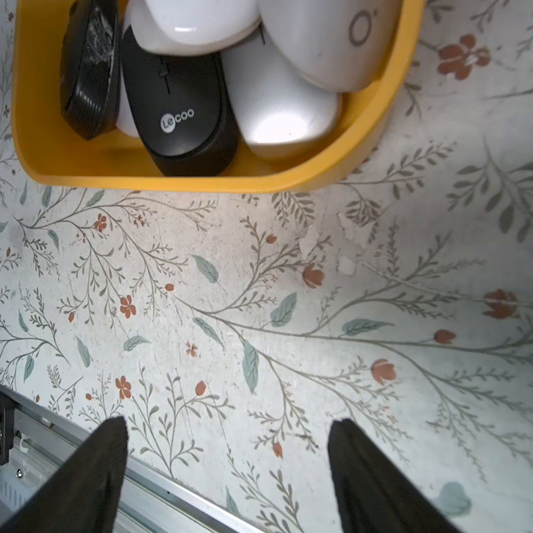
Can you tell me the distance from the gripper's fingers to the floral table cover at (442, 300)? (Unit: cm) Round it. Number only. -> 12
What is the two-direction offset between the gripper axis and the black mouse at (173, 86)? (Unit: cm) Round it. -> left by 3; up by 9
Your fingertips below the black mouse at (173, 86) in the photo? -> yes
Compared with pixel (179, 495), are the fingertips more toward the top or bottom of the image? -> top
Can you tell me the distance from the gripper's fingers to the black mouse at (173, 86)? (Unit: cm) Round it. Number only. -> 17
